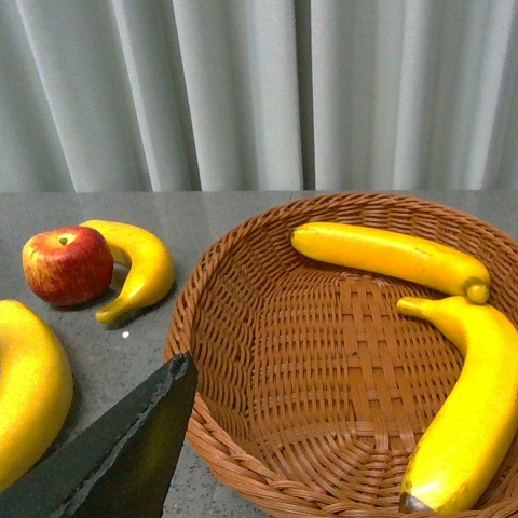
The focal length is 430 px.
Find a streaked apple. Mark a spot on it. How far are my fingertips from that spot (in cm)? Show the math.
Where the fingertips would meet: at (355, 360), depth ≈ 10.0 cm
Streaked apple: at (68, 259), depth ≈ 35.7 cm
Forward = object depth − fingertip depth = 35.7 − 10.0 = 25.7 cm
Right of the fingertips ≈ -22.0 cm
Down from the fingertips ≈ -2.6 cm
Total distance = √(forward² + right² + down²) = √(25.7² + (-22.0)² + (-2.6)²) = 33.9 cm
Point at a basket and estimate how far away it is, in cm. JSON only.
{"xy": [323, 389], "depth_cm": 28.6}
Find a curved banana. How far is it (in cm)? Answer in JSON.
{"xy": [21, 423], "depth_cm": 23.5}
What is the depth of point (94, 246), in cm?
37.5
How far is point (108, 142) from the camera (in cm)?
63.7
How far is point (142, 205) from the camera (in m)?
0.602
